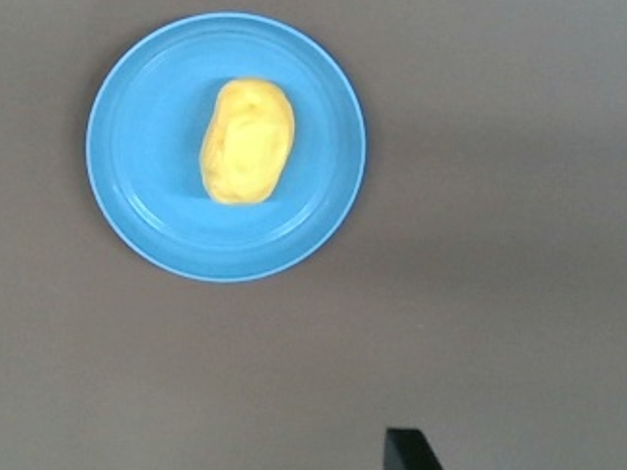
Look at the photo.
Is it a mistake to think the potato is larger in real life than the blue plate at (x=151, y=109)?
(1) yes
(2) no
-> (1)
For a close-range photo scan at the same distance, which of the blue plate at (x=151, y=109) or the potato would take more shots to cover completely?
(1) the blue plate
(2) the potato
-> (1)
Which way should the blue plate at (x=151, y=109) slide to get closer to the centre of the photo, right or left?
(1) right
(2) left
-> (1)
